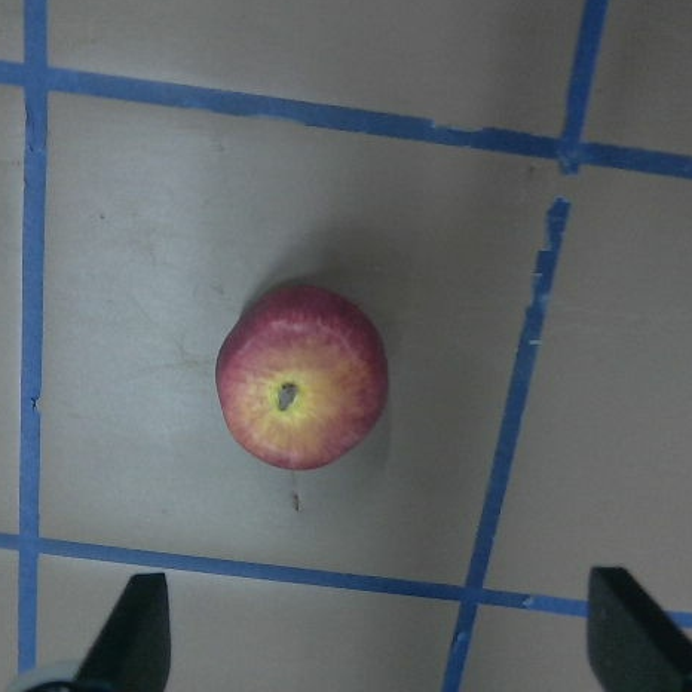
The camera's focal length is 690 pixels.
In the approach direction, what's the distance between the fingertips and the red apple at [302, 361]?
12.0 centimeters

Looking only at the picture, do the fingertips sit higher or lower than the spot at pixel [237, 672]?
higher

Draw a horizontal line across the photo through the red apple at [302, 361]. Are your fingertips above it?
no

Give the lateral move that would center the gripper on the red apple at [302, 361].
2.1 centimeters to the left

